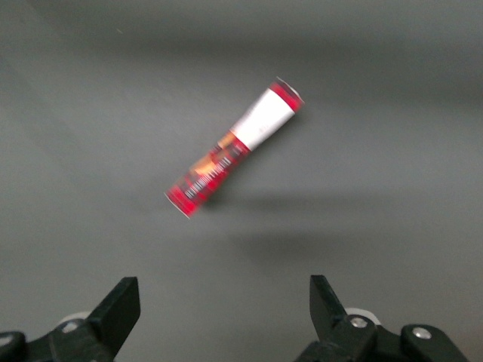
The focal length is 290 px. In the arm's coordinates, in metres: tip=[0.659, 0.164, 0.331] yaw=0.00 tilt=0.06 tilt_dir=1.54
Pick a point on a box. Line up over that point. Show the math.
Box: at (235, 145)
Going straight down, the gripper lands at: (235, 196)
Error right in the image ~ 0.004 m
Error up in the image ~ 0.080 m
Image right, in the arm's axes = (cos(yaw), sin(yaw)) = (cos(0.00), sin(0.00)) = (1.000, 0.000)
Image up, in the arm's axes = (-sin(yaw), cos(yaw)) = (0.000, 1.000)
Move = error right * image right + error up * image up = 0.004 * (1.000, 0.000) + 0.080 * (0.000, 1.000) = (0.004, 0.080) m
Goal = tip + move = (0.659, 0.164) + (0.004, 0.080) = (0.663, 0.244) m
Distance to move = sqrt(0.004**2 + 0.080**2) = 0.080 m
Lined up already (within 0.02 m)? 0.080 >= 0.02, so no
